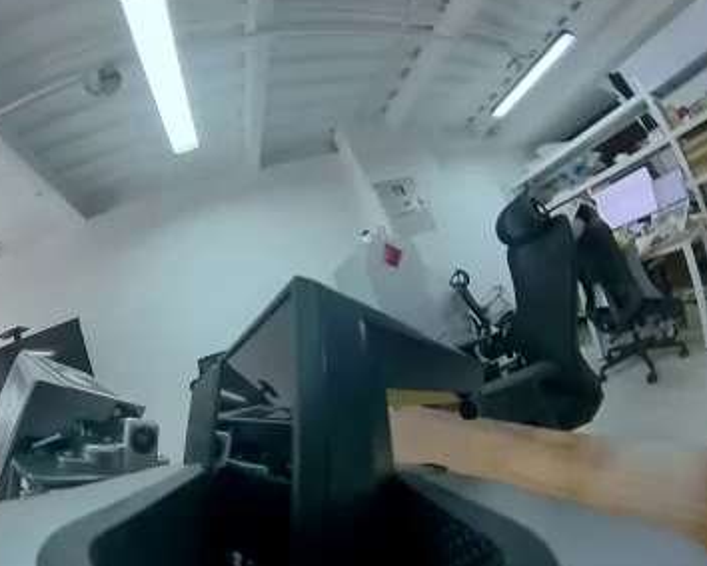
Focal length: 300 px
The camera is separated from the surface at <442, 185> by 329 centimetres.
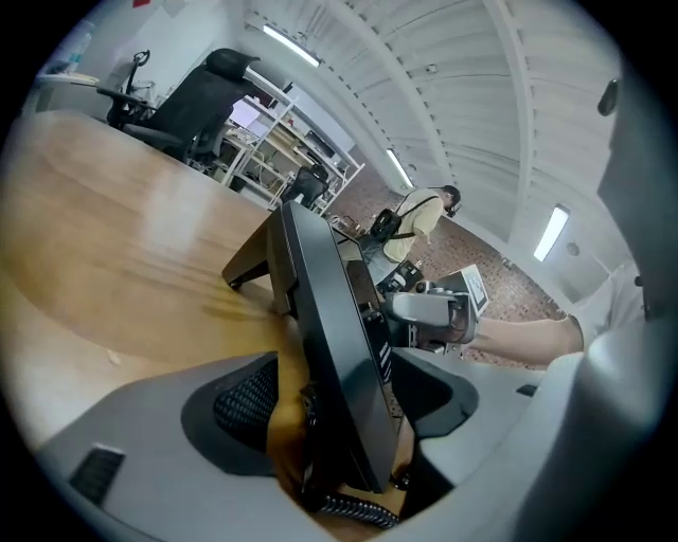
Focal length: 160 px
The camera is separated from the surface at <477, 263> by 258 centimetres.
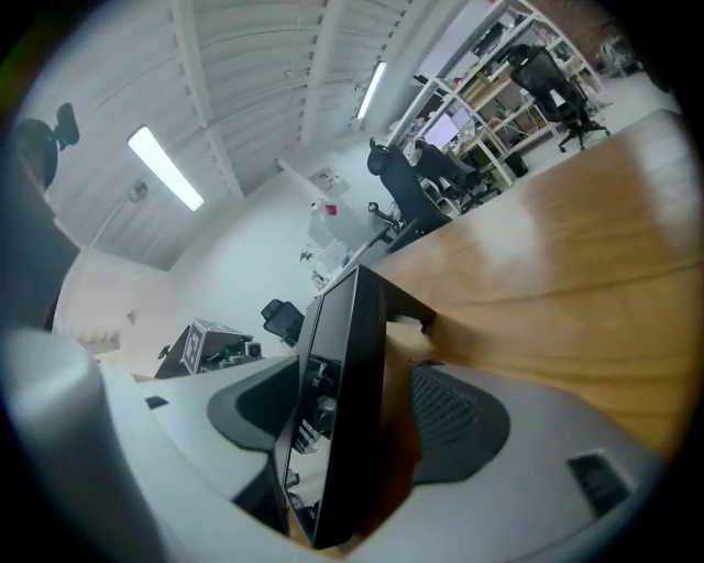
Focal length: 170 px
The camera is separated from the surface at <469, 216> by 25 centimetres.
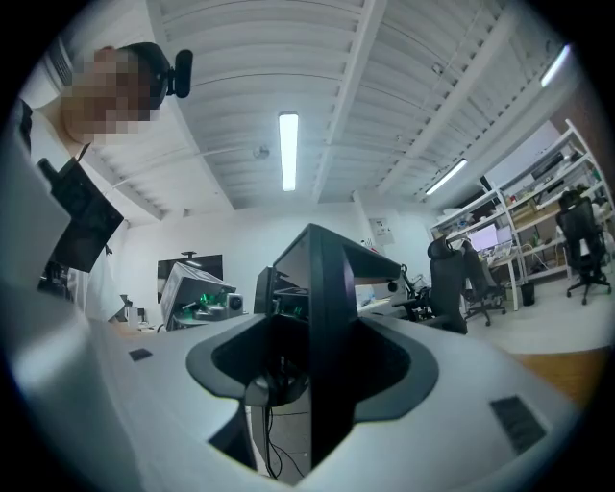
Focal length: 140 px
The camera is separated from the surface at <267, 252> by 262 centimetres.
